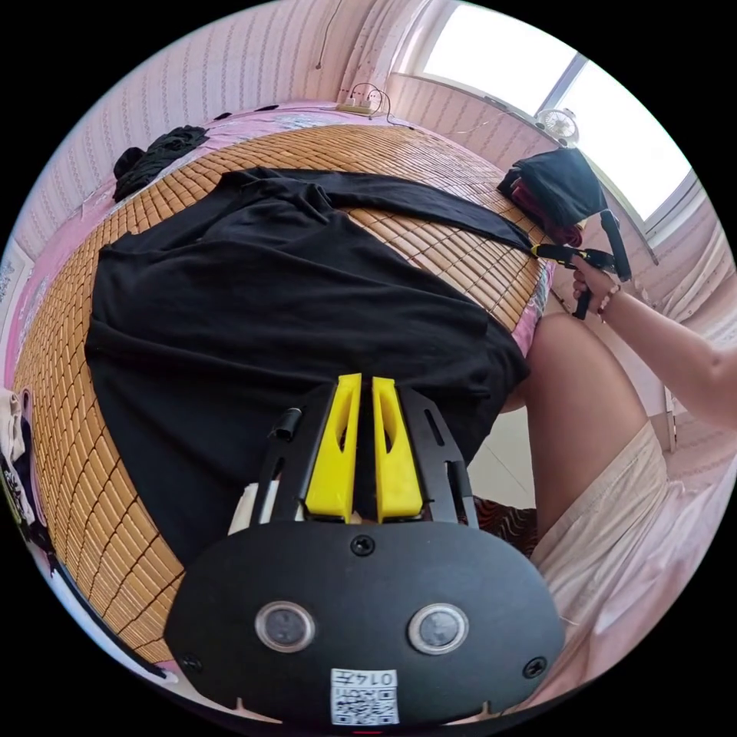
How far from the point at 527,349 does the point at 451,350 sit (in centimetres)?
17.4

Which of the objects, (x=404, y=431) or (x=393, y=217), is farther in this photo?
(x=393, y=217)

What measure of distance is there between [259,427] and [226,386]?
0.137 feet

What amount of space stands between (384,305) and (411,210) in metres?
0.193

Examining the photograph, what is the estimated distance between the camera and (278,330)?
0.167 meters

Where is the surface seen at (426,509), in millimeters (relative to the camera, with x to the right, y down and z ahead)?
(18, 43, 60)

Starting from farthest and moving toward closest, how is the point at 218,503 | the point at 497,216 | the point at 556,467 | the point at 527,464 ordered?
the point at 527,464, the point at 497,216, the point at 556,467, the point at 218,503

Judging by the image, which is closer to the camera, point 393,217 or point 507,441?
point 393,217

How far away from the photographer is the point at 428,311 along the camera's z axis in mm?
204

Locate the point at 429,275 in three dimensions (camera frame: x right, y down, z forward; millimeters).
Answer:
(63, -108, 214)

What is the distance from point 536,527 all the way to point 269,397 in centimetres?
36.1

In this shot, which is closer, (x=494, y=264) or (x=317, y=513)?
(x=317, y=513)

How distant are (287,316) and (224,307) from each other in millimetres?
59

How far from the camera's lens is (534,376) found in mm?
272

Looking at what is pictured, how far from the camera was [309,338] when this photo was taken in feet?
0.560

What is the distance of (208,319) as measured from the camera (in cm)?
15.0

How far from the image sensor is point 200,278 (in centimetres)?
14.9

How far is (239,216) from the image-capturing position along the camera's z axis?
182 mm

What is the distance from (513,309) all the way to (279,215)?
1.053ft

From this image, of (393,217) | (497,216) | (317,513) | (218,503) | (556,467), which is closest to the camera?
(317,513)

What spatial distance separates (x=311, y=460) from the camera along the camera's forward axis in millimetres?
73

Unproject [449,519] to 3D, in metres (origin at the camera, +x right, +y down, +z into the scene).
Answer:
(0.024, 0.044, 0.056)

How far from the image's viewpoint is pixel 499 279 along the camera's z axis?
26.5 centimetres
